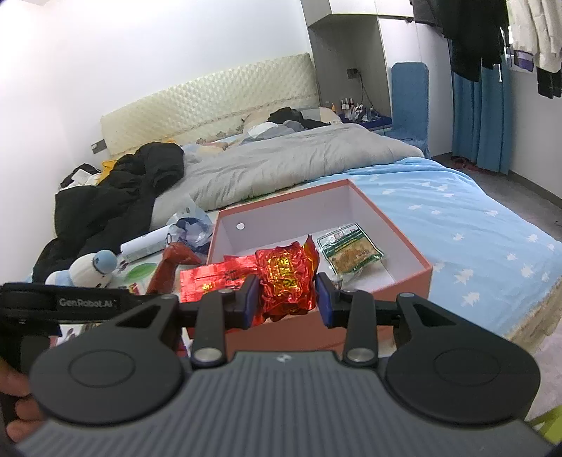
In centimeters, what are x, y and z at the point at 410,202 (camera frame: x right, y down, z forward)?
(33.0, -4.2, 63.3)

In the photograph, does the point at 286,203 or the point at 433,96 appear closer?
the point at 286,203

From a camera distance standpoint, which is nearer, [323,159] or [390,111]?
[323,159]

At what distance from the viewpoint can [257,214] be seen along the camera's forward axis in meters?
0.575

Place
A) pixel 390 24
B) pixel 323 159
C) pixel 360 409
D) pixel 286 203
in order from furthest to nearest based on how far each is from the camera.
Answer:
pixel 390 24 > pixel 323 159 > pixel 286 203 > pixel 360 409

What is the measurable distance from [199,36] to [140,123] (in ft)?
2.744

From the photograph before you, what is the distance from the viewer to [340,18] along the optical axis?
139.4cm

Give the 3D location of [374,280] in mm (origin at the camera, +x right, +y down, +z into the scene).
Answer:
(158, 110, 436)

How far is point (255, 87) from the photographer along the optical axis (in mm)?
1812

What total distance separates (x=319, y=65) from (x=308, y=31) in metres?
0.316

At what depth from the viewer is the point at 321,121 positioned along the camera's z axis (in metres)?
1.508

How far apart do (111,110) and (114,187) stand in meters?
1.414

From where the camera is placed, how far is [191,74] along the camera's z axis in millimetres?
1722

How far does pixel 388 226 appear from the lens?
0.394m

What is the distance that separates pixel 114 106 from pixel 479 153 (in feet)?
9.961

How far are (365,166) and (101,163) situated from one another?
197.9 centimetres

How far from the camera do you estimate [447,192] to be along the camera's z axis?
0.637 m

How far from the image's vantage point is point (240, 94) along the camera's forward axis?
181.3cm

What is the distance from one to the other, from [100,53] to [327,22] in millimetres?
1839

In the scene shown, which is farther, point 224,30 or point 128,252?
point 224,30

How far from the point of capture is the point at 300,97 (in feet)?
6.256

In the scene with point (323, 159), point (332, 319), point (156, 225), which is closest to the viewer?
point (332, 319)

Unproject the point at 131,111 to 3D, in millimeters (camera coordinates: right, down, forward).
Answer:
(-1212, -837, 1671)
